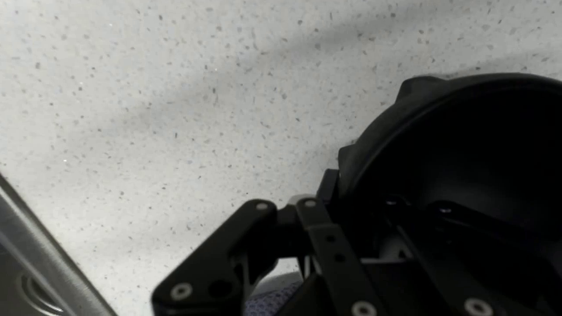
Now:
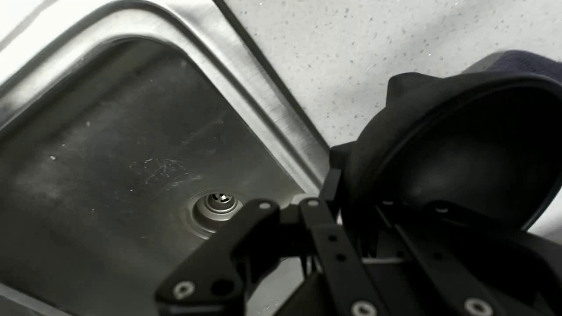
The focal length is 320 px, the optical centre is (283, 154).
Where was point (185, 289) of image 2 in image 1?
on the gripper
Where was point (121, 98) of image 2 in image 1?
out of view
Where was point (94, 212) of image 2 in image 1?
out of view
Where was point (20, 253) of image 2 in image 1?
out of view
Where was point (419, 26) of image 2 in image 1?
[204, 228]
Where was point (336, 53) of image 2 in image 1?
[111, 226]
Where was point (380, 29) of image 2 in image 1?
[159, 219]
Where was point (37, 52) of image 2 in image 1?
out of view
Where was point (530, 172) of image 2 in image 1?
moved
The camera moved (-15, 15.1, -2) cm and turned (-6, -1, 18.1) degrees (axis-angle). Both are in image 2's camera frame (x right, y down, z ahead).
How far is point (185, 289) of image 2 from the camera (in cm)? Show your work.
In image 1: it moves with the camera, so can't triangulate
Estimated depth ≈ 8.5 cm
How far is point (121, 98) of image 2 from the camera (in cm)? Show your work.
In image 1: out of view, so can't triangulate
Estimated depth ≈ 39.9 cm
